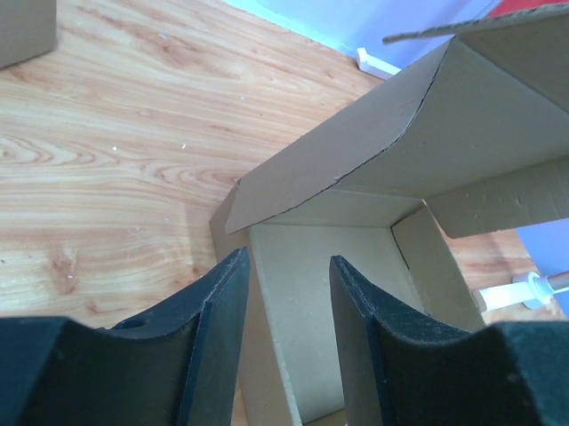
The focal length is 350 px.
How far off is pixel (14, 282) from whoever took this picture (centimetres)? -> 21.3
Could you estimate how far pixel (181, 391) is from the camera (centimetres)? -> 6.4
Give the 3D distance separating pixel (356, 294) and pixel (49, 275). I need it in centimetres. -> 21.8
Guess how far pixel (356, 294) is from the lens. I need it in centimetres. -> 9.8
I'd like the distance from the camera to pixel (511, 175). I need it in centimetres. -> 33.6
